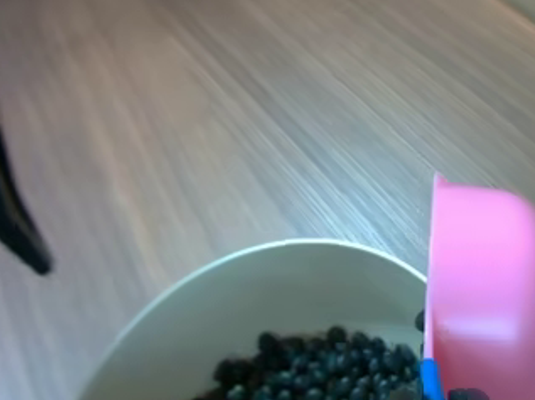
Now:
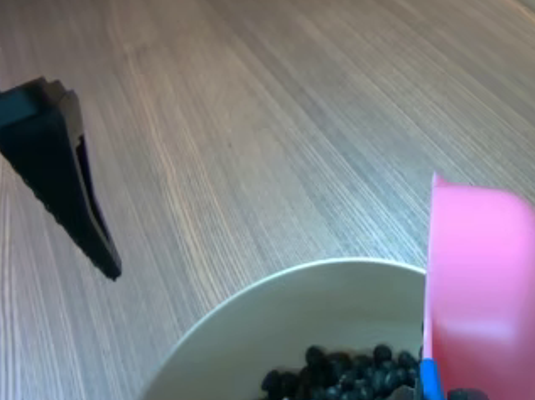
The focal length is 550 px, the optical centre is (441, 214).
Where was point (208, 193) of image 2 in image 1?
[154, 184]
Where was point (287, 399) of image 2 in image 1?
[240, 386]
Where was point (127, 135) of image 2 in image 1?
[65, 129]
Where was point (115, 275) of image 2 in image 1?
[44, 272]
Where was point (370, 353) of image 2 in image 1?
[324, 336]
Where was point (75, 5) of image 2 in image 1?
out of view
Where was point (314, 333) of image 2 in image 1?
[265, 318]
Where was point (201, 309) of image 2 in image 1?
[152, 303]
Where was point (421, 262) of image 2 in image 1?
[376, 243]
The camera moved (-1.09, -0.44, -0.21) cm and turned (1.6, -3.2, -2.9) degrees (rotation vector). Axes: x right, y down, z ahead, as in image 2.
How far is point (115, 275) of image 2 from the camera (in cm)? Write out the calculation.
Match in image 1: (44, 272)
Lens distortion: too large to triangulate
Depth by eye ≈ 22.9 cm
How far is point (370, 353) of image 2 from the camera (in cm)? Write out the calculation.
Match in image 1: (324, 336)
Lens distortion: small
Without the rotation = (324, 336) rotated by (-1.6, 3.2, 2.9) degrees = (349, 346)
Shift in x = 349 − 370 = -21 px
Pixels from centre = 349 − 441 = -92 px
Depth = (focal length × move right − pixels from centre × move ahead) ÷ shift = (550 × (-1.09) − (-92) × (-0.21)) ÷ (-21) = (-599.5 − 19.32) ÷ (-21) = -618.82 ÷ (-21) = 29.5 cm
